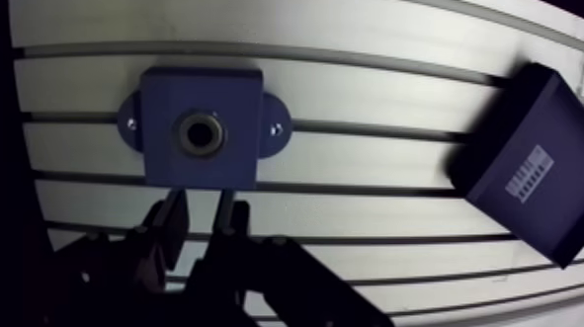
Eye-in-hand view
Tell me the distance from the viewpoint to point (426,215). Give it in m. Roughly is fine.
0.31 m.
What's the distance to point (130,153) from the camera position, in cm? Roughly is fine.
26 cm.
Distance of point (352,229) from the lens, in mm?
307 mm.
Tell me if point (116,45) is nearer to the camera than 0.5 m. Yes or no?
Yes.
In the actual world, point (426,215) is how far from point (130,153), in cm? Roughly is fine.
24 cm.
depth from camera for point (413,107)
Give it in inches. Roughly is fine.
10 in.
